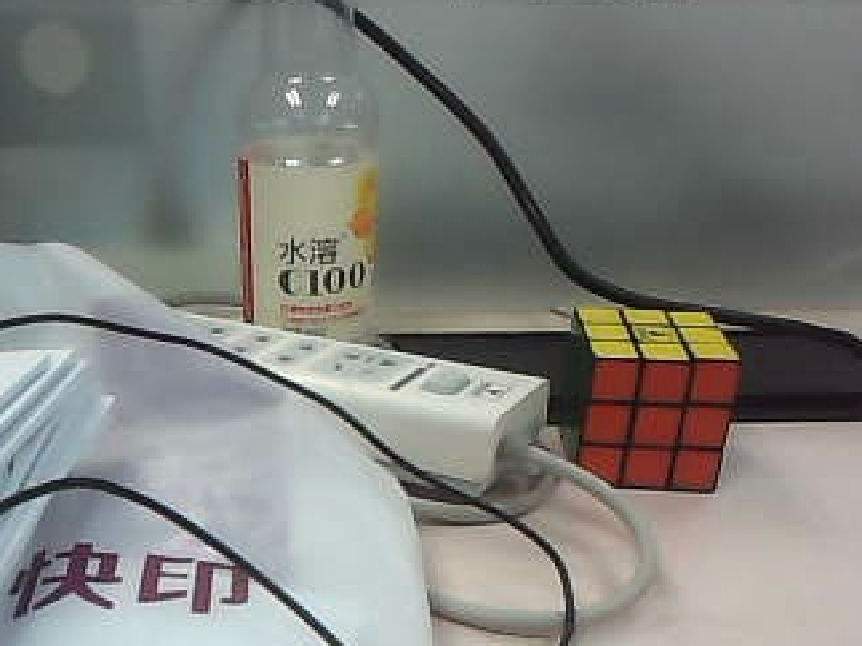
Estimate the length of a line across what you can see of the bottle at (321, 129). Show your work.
Actual size ≈ 6.0 cm
Edges: (241, 129), (374, 129)
Apparent size = 374 − 241 = 133 px
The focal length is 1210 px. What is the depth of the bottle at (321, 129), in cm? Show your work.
Depth = focal length × actual size ÷ apparent size = 1210 × 6.0 ÷ 133 = 54.6 cm
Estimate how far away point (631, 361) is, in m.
0.47
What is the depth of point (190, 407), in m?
0.45
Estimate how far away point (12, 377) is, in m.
0.38
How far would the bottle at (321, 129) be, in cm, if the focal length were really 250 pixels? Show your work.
Depth = focal length × actual size ÷ apparent size = 250 × 6.0 ÷ 133 = 11.3 cm
